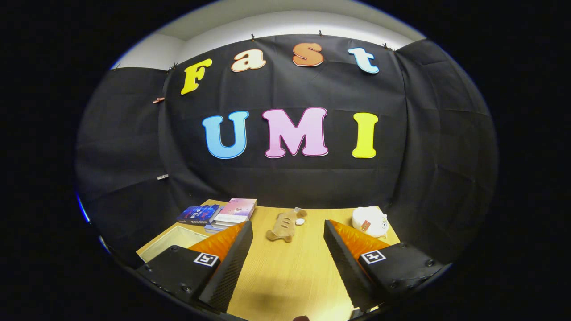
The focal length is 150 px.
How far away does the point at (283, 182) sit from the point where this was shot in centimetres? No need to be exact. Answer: 85
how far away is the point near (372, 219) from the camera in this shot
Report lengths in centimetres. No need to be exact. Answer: 46
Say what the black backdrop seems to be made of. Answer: Cloth or fabric.
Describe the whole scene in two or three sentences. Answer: A fisheye view shows two gripper fingers reaching over a light wooden table with a brown toy, some books or boxes, and a white object on it. Behind the table hangs a black cloth backdrop decorated with colourful letters.
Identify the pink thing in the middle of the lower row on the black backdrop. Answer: It is a large letter M.
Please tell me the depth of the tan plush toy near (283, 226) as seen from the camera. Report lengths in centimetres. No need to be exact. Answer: 57
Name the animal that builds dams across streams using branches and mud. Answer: The beaver.
